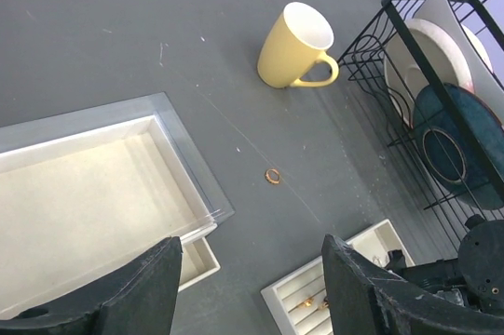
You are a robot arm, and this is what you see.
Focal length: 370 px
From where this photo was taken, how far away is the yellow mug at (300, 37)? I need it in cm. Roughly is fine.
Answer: Estimated at 52 cm.
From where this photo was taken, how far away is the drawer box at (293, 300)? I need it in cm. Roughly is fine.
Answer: Estimated at 42 cm.
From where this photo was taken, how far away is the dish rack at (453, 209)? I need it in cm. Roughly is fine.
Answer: Estimated at 63 cm.
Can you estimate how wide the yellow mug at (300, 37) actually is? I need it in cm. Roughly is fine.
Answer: 10 cm
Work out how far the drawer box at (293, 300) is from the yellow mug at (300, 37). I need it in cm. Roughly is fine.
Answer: 36 cm
